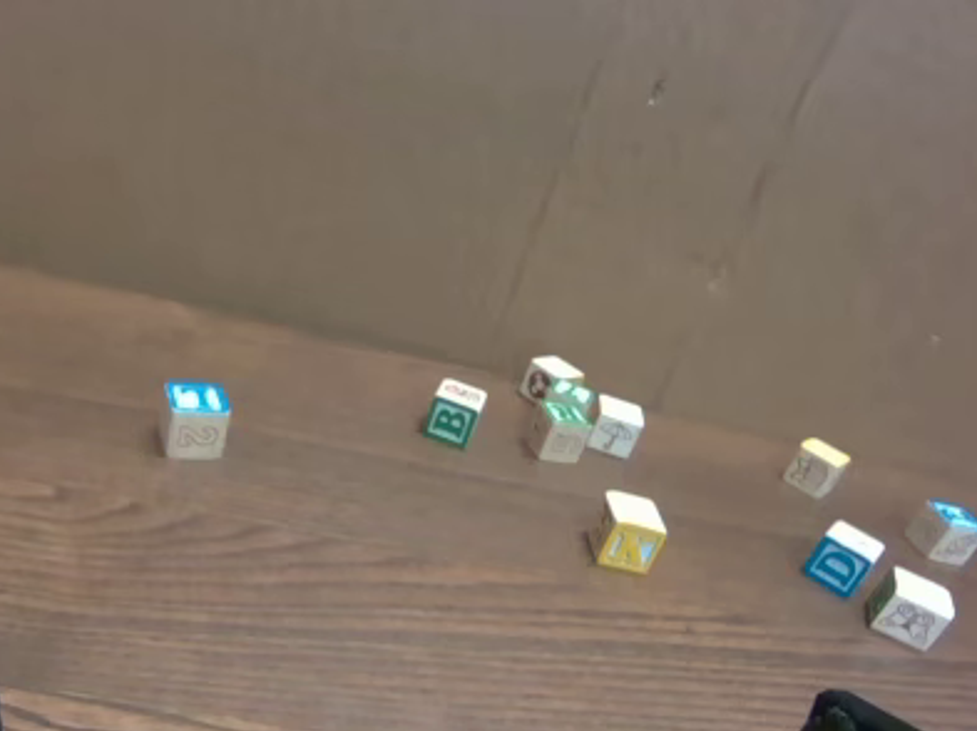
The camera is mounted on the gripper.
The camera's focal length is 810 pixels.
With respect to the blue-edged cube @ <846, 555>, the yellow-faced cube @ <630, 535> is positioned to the left in the frame.
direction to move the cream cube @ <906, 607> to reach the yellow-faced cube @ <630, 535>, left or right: left
